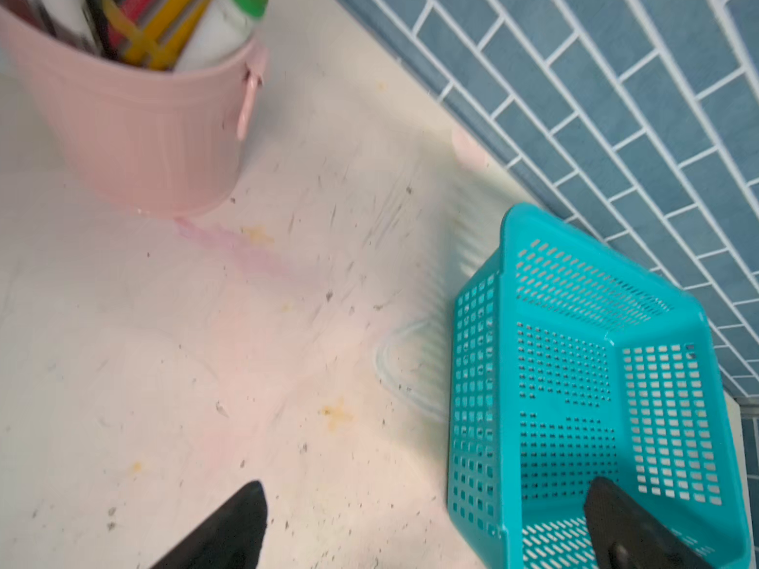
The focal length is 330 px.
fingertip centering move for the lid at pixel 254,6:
left 66 mm / up 125 mm
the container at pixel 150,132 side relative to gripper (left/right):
left
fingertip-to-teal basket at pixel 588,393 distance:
400 mm
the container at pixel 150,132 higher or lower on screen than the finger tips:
higher
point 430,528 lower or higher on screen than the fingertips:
lower
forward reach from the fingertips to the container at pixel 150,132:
106 mm
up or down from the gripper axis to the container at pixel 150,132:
up
